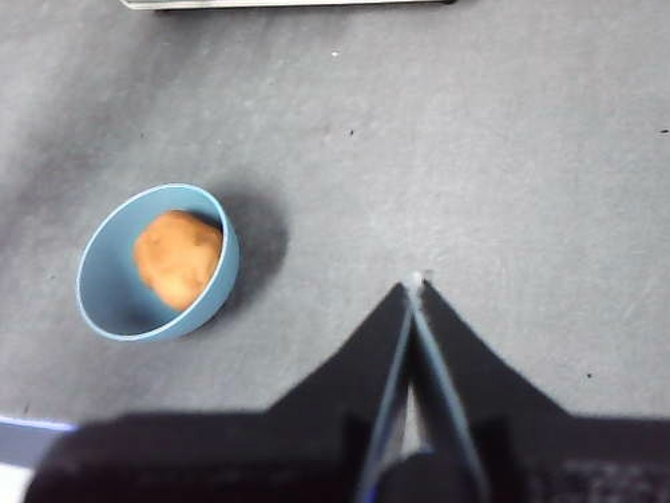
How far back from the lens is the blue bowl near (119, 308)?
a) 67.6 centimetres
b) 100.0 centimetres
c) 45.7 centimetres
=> c)
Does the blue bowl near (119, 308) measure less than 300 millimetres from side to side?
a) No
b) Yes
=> b)
